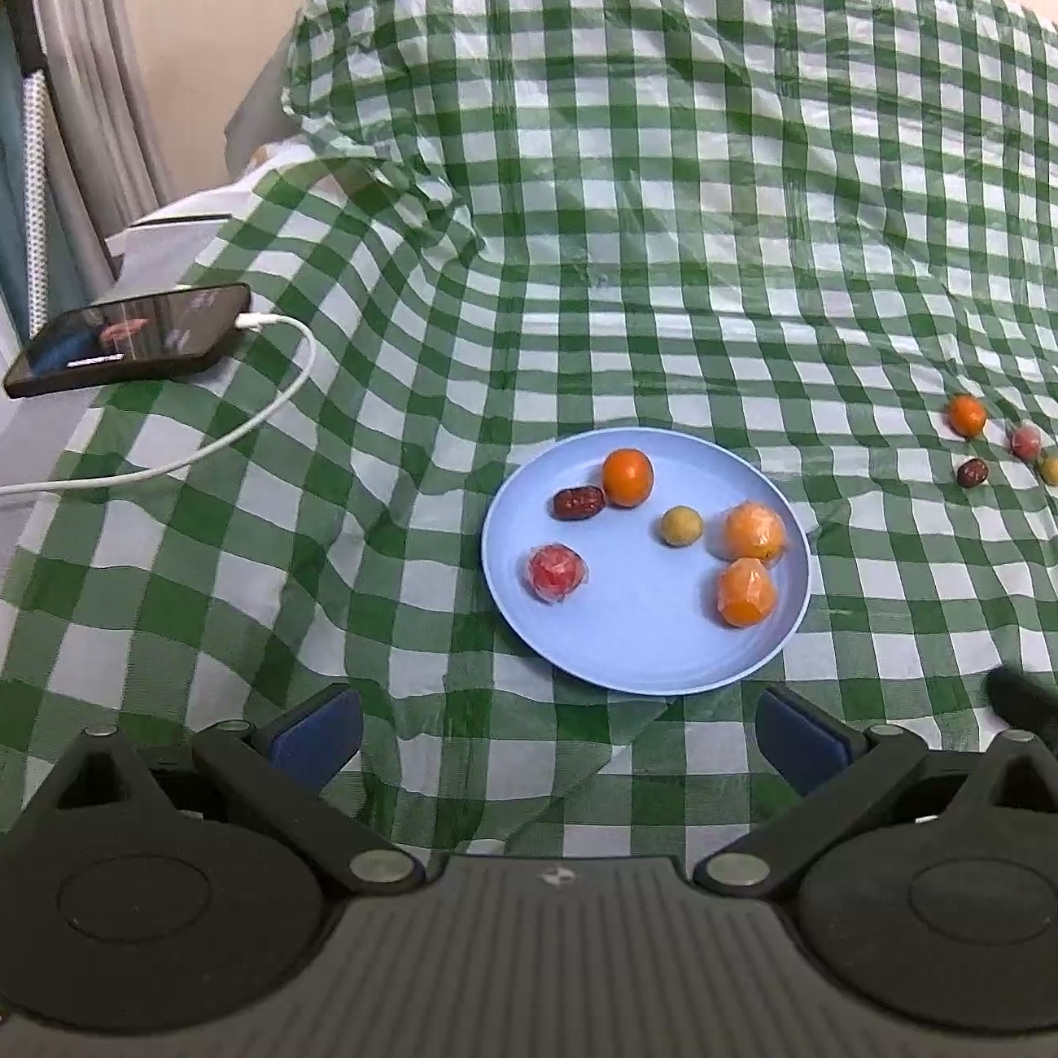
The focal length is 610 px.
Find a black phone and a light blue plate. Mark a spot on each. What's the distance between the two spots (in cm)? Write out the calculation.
Black phone: at (129, 341), depth ≈ 25.3 cm
Light blue plate: at (628, 653), depth ≈ 33.2 cm
Offset in the image plane ≈ 32.0 cm
Depth offset = 33.2 − 25.3 = 7.9 cm
Distance = √(offset in the image plane² + depth offset²) = √(32.0² + 7.9²) = 33.0 cm
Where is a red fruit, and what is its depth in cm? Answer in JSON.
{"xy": [1025, 440], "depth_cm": 42.5}
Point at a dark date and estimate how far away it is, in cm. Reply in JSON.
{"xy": [972, 472], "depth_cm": 40.4}
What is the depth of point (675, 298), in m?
0.559
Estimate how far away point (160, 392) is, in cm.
24.8
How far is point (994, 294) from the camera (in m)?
0.533
